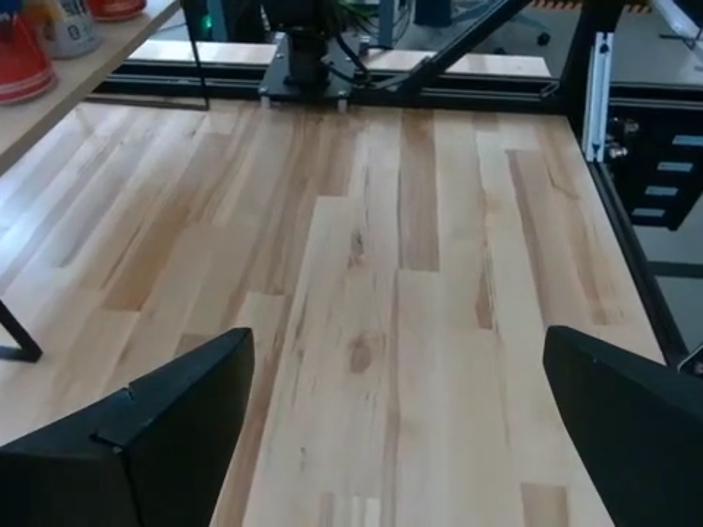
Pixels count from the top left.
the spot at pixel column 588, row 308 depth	42.4 centimeters
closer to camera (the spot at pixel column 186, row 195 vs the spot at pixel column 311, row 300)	the spot at pixel column 311, row 300
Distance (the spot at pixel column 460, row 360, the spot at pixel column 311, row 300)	14.1 centimeters
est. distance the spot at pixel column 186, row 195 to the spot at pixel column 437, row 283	29.6 centimeters
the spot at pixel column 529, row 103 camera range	65.1 centimeters
